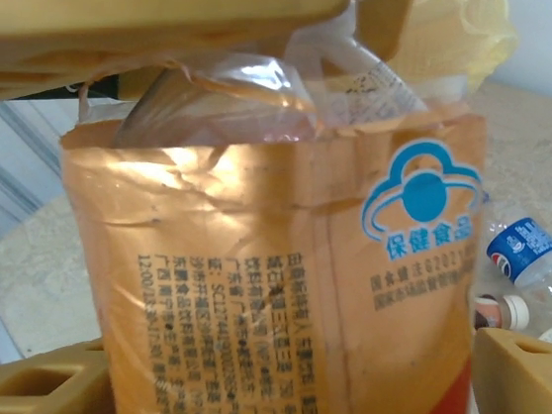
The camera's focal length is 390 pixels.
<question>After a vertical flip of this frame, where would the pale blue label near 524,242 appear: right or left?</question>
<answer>right</answer>
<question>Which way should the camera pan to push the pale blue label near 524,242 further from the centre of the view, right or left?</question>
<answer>left</answer>
